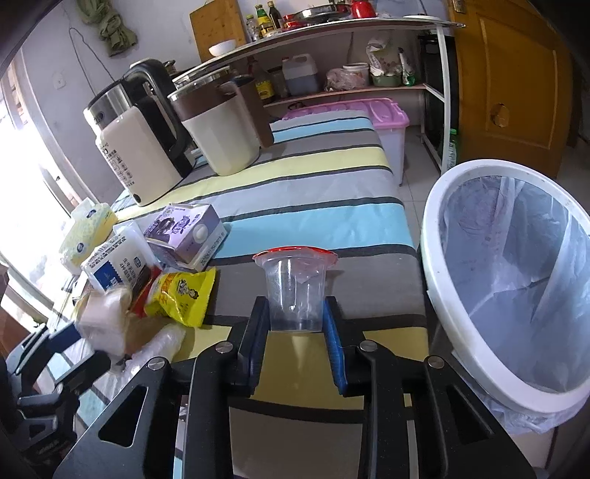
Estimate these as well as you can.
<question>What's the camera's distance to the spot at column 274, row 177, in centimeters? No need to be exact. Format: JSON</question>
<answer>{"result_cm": 24}</answer>
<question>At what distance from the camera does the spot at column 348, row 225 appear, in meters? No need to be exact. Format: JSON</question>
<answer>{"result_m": 0.17}</answer>
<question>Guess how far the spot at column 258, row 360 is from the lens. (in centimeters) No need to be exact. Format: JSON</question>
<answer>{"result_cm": 8}</answer>
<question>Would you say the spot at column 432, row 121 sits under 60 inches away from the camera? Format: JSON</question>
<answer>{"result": true}</answer>
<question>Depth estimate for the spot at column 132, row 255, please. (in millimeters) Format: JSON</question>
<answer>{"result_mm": 163}</answer>
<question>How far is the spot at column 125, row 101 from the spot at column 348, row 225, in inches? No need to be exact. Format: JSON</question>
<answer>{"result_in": 14}</answer>
